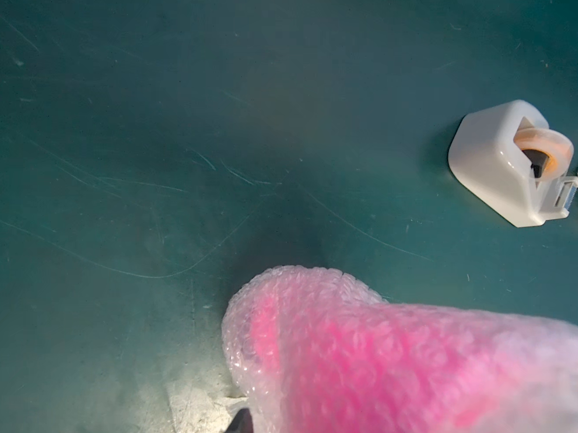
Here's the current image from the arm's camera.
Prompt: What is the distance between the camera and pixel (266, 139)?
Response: 208 mm

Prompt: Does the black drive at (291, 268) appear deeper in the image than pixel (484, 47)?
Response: I don't see a black drive.

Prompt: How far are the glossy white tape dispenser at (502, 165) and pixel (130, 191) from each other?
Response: 256 mm

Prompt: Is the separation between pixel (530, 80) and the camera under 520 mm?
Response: yep

